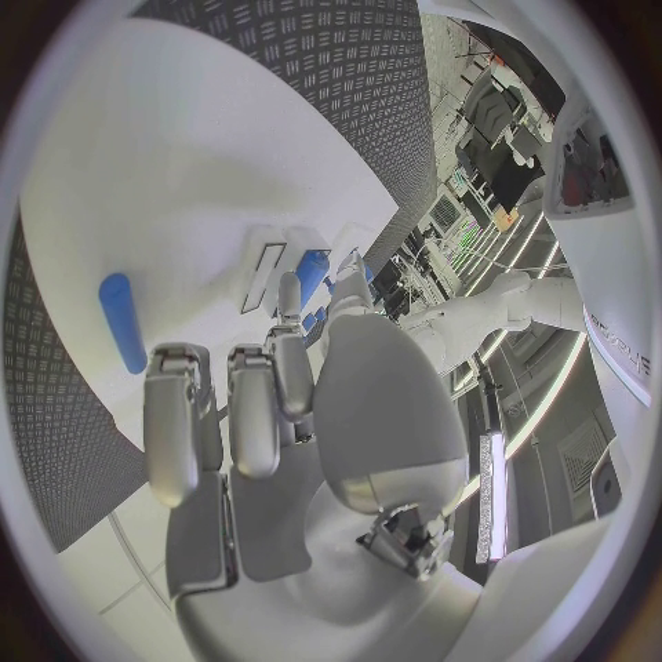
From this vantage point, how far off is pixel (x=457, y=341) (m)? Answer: 0.312 m or so.
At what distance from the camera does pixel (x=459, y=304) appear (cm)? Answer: Its depth is about 32.8 cm.
